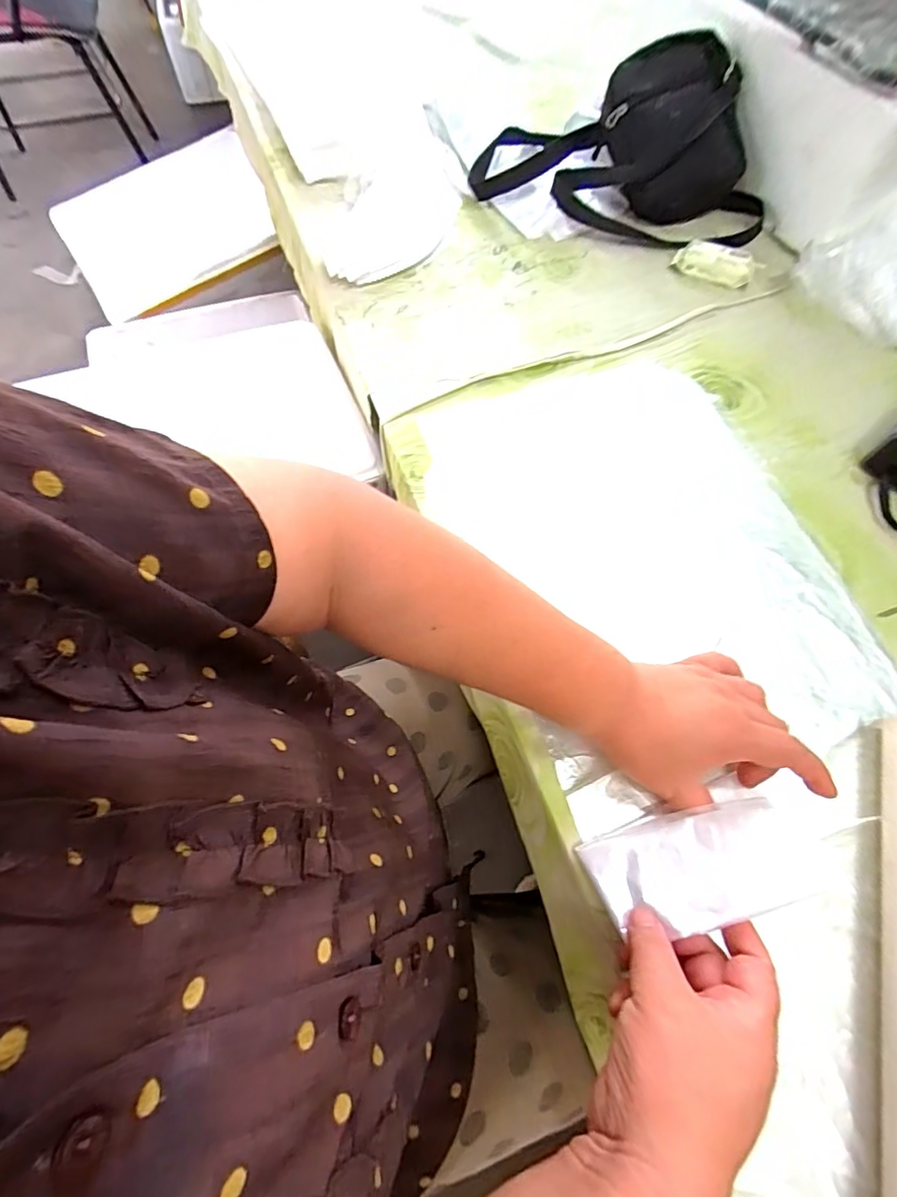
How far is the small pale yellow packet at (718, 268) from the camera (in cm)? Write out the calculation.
Endpoints: (674, 255), (753, 275)
Actual span ≈ 9.9 cm
Span in the image = sqrt((753 - 674)^2 + (275 - 255)^2) = 81 px
Focal length ≈ 500 px
Distance = focal length * actual span / span in the image = 500 * 9.9 / 81 = 61.1 cm
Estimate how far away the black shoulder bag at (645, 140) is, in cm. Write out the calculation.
Endpoints: (469, 169), (746, 169)
Actual span ≈ 35.0 cm
Span in the image = 746 - 469 = 277 px
Distance = focal length * actual span / span in the image = 500 * 35.0 / 277 = 63.2 cm
